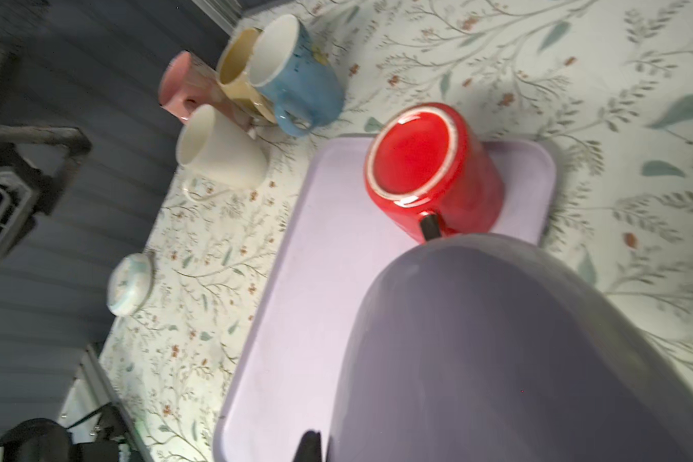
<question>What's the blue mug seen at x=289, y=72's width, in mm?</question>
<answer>Roughly 78 mm</answer>
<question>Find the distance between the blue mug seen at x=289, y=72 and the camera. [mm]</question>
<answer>Roughly 363 mm</answer>
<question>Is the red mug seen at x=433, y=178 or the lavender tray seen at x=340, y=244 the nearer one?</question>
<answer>The red mug</answer>
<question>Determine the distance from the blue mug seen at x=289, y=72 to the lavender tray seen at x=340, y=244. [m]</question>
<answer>Roughly 0.179 m</answer>
